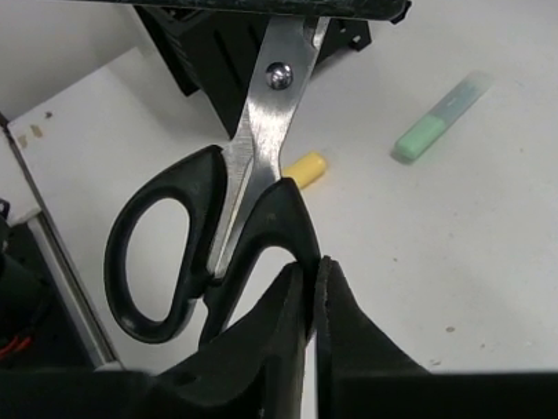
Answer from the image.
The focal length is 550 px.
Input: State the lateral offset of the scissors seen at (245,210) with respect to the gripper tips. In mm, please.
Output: left: 18 millimeters
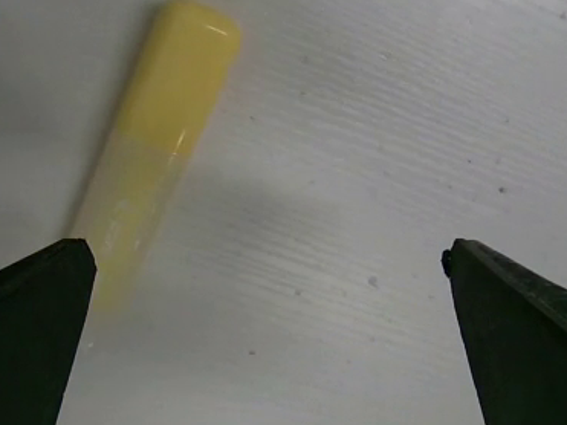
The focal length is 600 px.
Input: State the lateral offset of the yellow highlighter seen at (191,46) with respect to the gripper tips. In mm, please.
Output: left: 22 millimeters
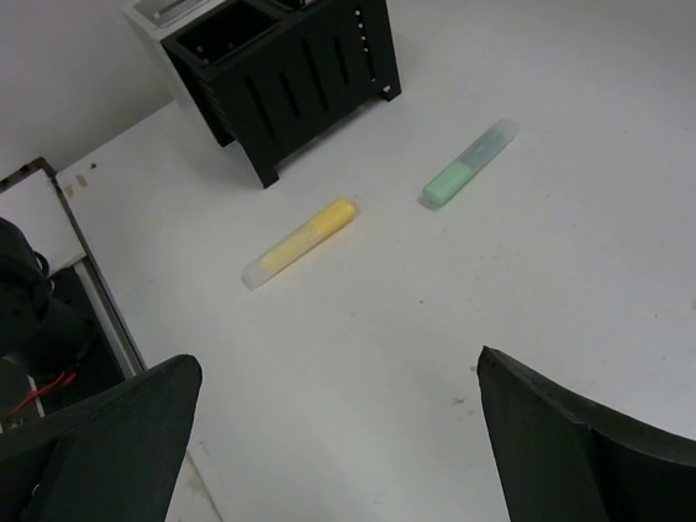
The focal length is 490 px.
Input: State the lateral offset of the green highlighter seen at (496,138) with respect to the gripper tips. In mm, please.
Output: right: 139 millimeters
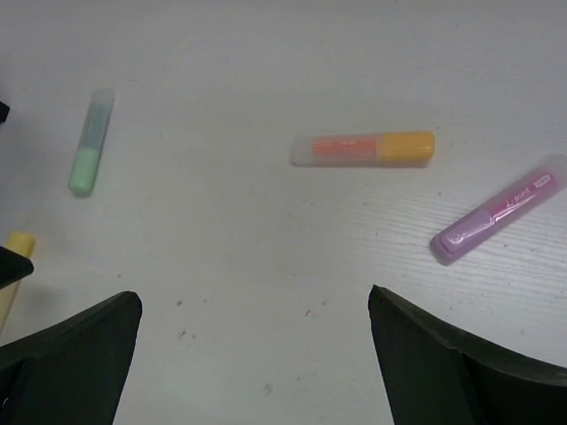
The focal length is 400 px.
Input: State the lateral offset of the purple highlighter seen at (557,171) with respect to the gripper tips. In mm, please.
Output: right: 225 millimeters
